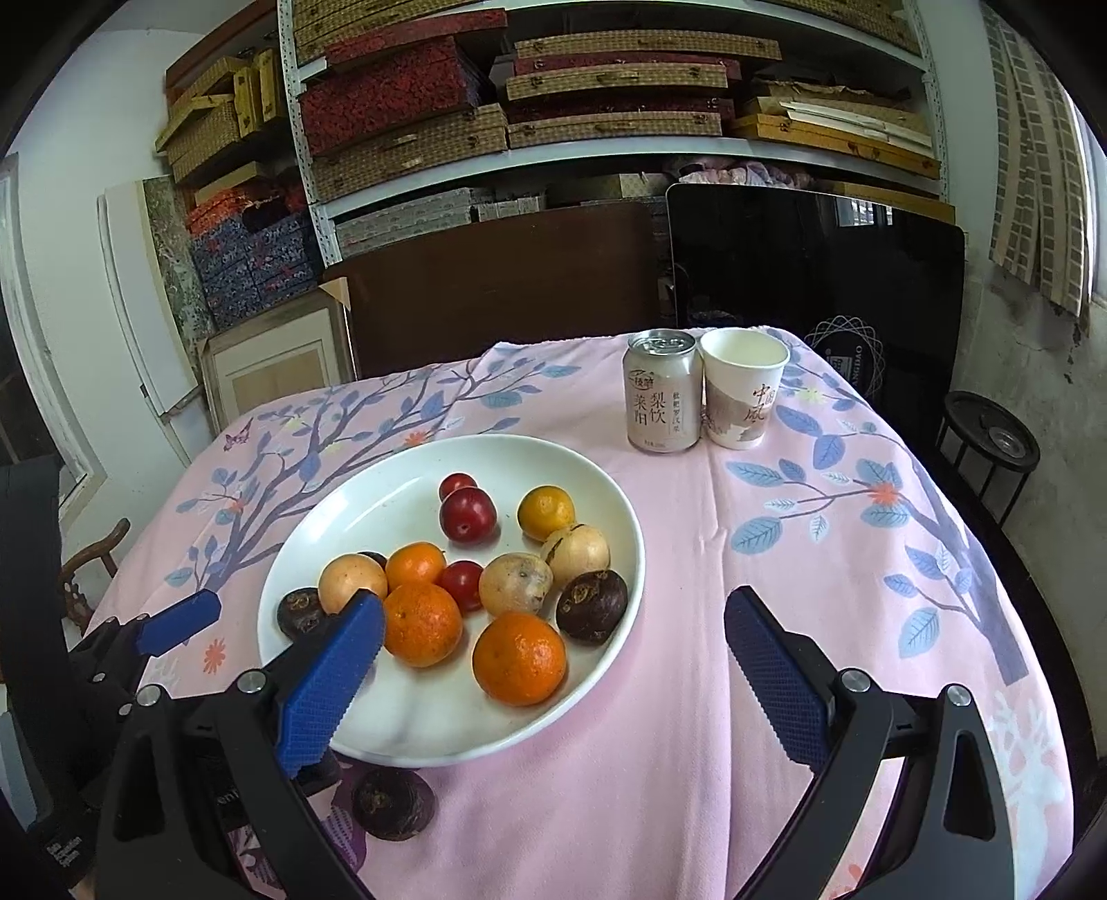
- So how far is the white paper cup at (742, 388) from the pink drink can at (663, 392) (millimetres)? No need to be exact. Use a full sentence.
- Measured point to point, the white paper cup and the pink drink can are 62 mm apart.
- How far off is the pink drink can from whoever took this picture (millimetres)? No need to be exact. Use a full sentence.
- Looking through the camera, the pink drink can is about 314 mm away.
- How long is the pink drink can please (millimetres)? No need to be exact. Use a full sentence.
- The overall length of the pink drink can works out to 103 mm.
- What depth does the camera see the white paper cup at (millimetres)? No need to be exact. Use a full sentence.
- The z-distance from the camera to the white paper cup is 296 mm.
